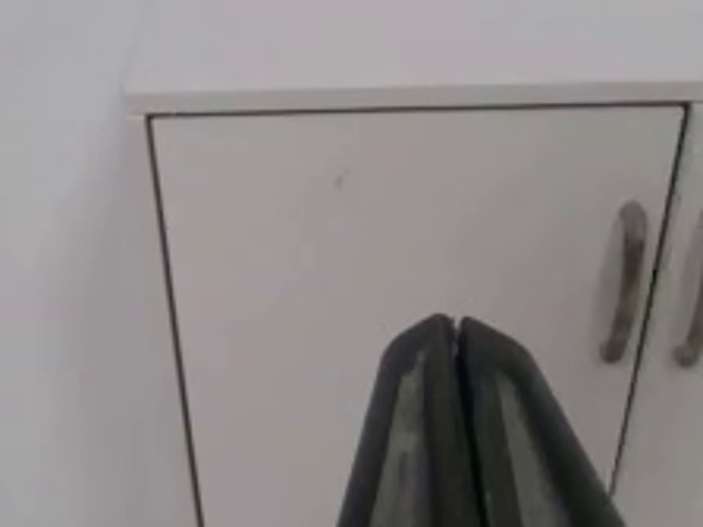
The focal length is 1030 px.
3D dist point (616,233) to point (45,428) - 0.510 m
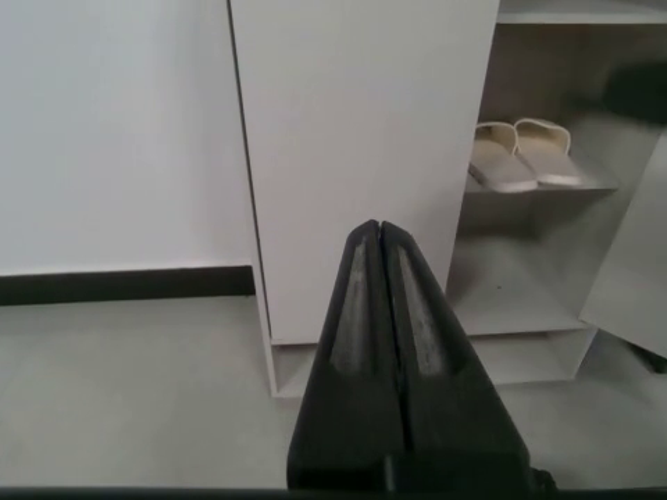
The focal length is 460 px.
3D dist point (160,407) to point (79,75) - 0.479 m
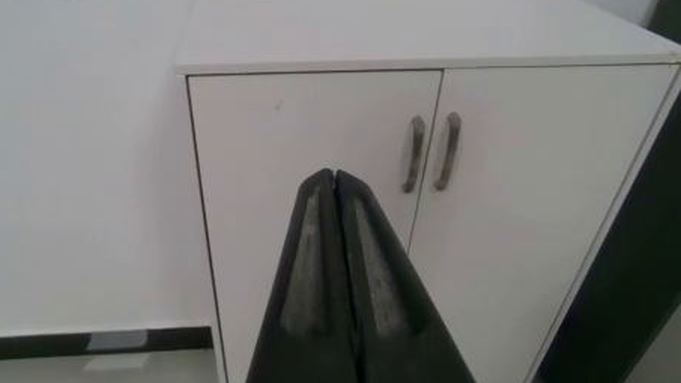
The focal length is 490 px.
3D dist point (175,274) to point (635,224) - 0.740 m
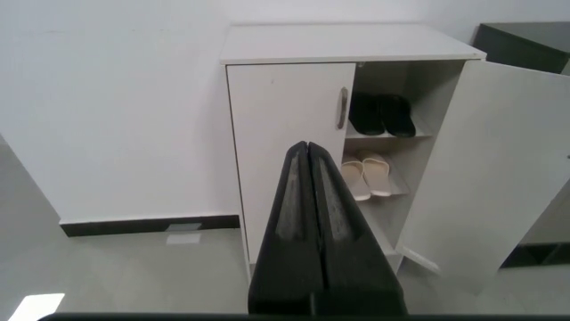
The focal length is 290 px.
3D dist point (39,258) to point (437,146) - 1.256 m
